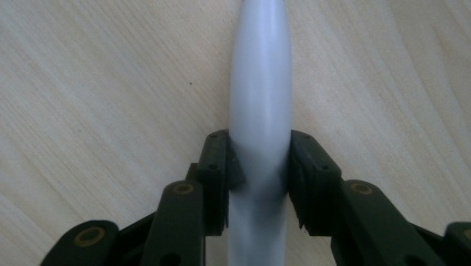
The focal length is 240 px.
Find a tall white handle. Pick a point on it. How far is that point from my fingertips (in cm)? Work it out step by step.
Where the fingertips would meet: pixel (254, 151), depth ≈ 11.2 cm
Tall white handle: pixel (260, 75), depth ≈ 8.4 cm
Forward = object depth - fingertip depth = 8.4 - 11.2 = -2.8 cm
Right of the fingertips ≈ 0.0 cm
Down from the fingertips ≈ -2.8 cm
Total distance = sqrt(forward^2 + right^2 + down^2) = sqrt((-2.8)^2 + 0.0^2 + (-2.8)^2) = 4.0 cm
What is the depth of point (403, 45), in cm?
11.0
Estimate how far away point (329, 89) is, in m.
0.114
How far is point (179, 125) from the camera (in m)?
0.117
